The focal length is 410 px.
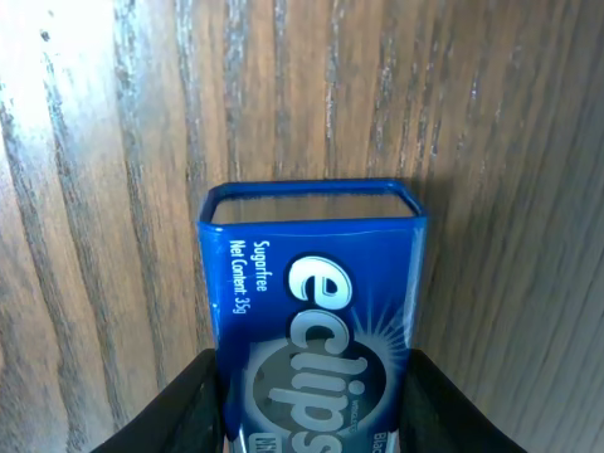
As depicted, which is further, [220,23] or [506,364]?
[506,364]

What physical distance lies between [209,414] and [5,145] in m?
0.065

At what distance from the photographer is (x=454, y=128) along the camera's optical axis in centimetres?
8.5

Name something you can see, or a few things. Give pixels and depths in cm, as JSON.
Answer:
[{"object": "eclipse tin", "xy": [312, 302], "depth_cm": 7.1}]

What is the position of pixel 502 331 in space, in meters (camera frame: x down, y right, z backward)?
(0.029, 0.056, -0.113)

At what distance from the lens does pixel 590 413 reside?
134mm

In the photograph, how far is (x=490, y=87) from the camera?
0.269 ft

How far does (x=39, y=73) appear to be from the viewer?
2.84 inches

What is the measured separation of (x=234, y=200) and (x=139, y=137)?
0.87 inches

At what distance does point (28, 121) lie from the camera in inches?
2.98

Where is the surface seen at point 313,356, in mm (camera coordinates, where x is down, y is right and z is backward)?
(24, 2, -75)

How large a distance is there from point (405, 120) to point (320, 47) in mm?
23

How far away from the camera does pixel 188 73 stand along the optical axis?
75 mm

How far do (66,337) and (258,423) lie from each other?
53 millimetres

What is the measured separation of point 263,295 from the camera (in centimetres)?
7.1

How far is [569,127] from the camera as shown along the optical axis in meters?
0.088

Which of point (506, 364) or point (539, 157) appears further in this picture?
point (506, 364)

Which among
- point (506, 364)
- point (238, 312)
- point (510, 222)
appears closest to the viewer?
point (238, 312)
